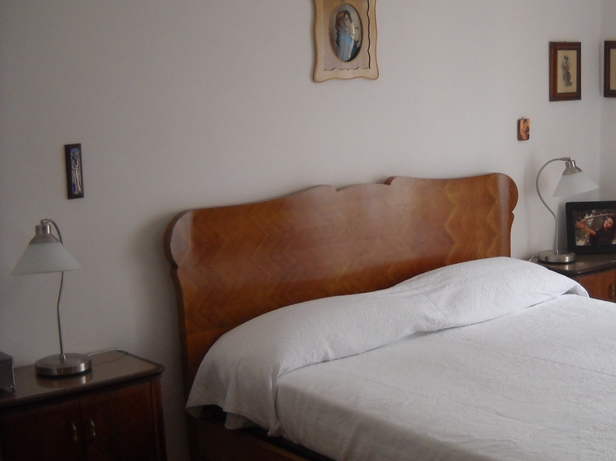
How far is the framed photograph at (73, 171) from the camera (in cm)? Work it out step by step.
Opposite edges: (72, 143), (76, 198)
Actual span ≈ 17.6 cm
Apparent span = √((76 − 72)² + (198 − 143)²) = 55 px
Focal length ≈ 1000 px
Distance from the camera = focal length × actual span / apparent span = 1000 × 17.6 / 55 = 320.0 cm
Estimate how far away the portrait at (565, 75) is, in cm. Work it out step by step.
Opposite edges: (565, 41), (565, 101)
Actual span ≈ 27.9 cm
Apparent span = 101 − 41 = 60 px
Distance from the camera = focal length × actual span / apparent span = 1000 × 27.9 / 60 = 465.0 cm
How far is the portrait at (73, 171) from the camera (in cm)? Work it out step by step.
Opposite edges: (72, 143), (76, 198)
Actual span ≈ 17.6 cm
Apparent span = √((76 − 72)² + (198 − 143)²) = 55 px
Distance from the camera = focal length × actual span / apparent span = 1000 × 17.6 / 55 = 320.0 cm
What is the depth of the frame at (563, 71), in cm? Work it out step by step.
Opposite edges: (565, 41), (565, 101)
Actual span ≈ 27.9 cm
Apparent span = 101 − 41 = 60 px
Distance from the camera = focal length × actual span / apparent span = 1000 × 27.9 / 60 = 465.0 cm
